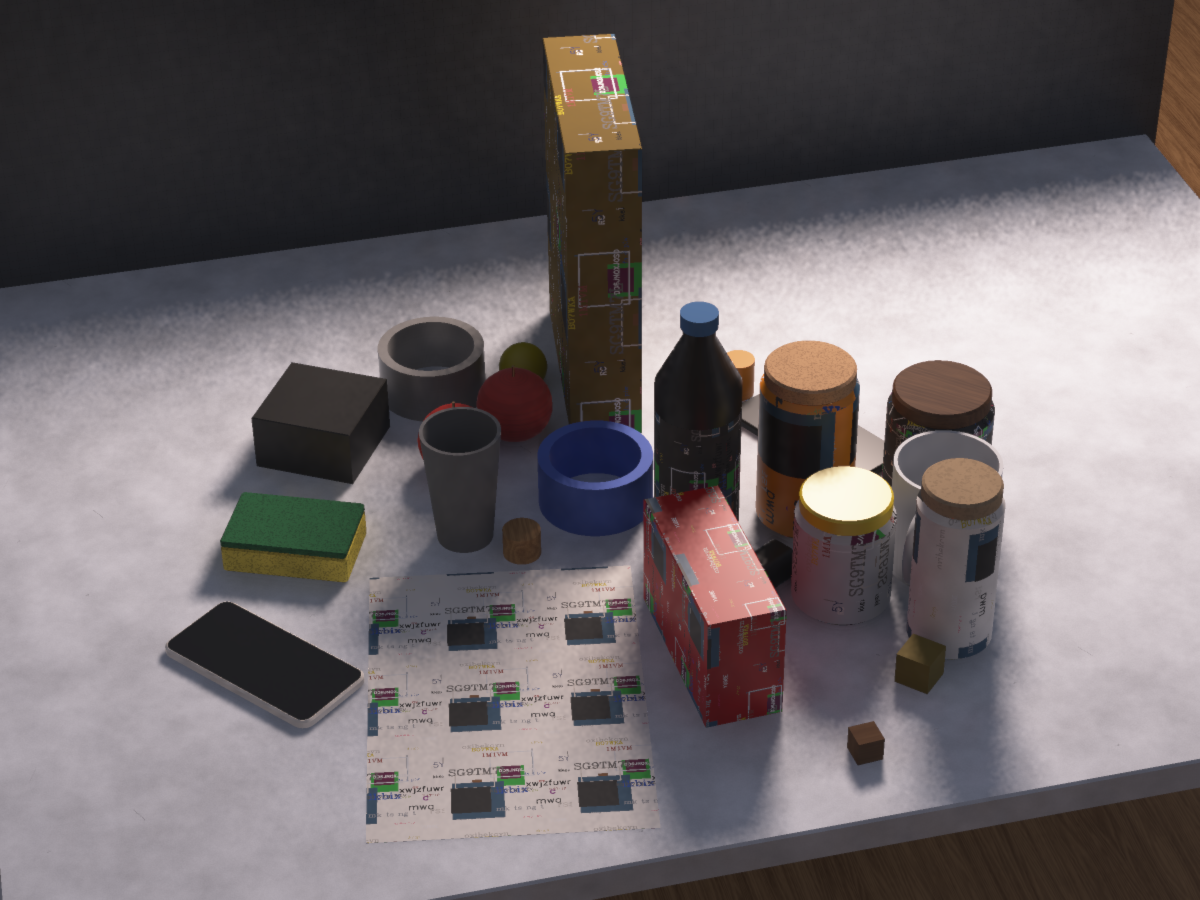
(1) From the camera, how far is the cube near (865, 743)? No need to be exact. Write numbers in words.
Solution: six feet
(2) depth from camera for the cylinder near (521, 541)
No need to be exact. Write numbers in words.
Solution: seven feet
(3) Need depth of the box near (321, 422) from the camera. No need to be exact. Write numbers in words.
Solution: seven feet
(4) What's the depth of pixel (274, 536) in this frame? No need to be exact. Write numbers in words.
Solution: seven feet
